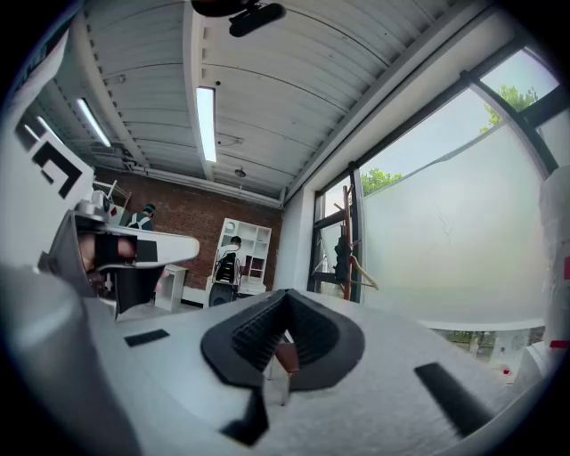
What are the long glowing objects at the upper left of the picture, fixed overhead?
Ceiling lights

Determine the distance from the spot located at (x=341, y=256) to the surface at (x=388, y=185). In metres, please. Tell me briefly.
0.99 metres

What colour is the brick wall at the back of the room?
Reddish brown

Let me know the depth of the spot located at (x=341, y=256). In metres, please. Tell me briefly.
0.66 metres from the camera.

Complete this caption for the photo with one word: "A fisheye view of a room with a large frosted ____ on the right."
Window

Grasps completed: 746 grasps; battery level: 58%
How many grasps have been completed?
746 grasps have been completed.

